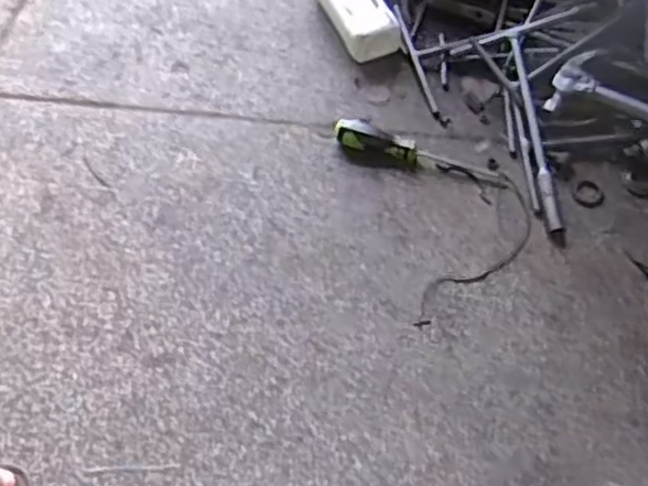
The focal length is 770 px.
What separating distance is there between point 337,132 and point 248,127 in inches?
4.85

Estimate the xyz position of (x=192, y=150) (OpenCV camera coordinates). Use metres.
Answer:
(-0.172, -0.122, 1.038)

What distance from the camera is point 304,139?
1042 mm

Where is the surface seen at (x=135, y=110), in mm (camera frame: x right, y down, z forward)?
(-256, -181, 1078)

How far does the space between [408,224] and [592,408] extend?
31.2 centimetres

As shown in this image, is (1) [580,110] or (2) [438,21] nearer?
(1) [580,110]

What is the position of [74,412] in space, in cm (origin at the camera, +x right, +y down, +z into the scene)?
(-26.1, 17.9, 84.4)

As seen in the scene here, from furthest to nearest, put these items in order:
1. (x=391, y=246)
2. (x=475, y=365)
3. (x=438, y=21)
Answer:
(x=438, y=21)
(x=391, y=246)
(x=475, y=365)

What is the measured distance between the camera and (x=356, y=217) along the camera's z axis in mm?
984

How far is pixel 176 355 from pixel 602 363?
0.484m

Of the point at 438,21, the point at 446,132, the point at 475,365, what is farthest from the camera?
the point at 438,21

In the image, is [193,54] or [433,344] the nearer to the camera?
[433,344]

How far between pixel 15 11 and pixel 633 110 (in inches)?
35.53

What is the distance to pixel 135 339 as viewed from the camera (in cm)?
88.6

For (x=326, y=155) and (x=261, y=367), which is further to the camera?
(x=326, y=155)

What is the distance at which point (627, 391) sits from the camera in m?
0.861

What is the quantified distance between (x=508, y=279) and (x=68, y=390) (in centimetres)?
51.5

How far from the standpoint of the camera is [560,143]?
1063 mm

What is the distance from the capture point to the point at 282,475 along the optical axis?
2.630ft

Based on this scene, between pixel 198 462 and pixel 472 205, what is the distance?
458 mm

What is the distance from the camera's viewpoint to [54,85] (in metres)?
1.108

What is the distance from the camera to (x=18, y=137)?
1.045 metres

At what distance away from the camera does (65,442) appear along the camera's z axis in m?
0.827
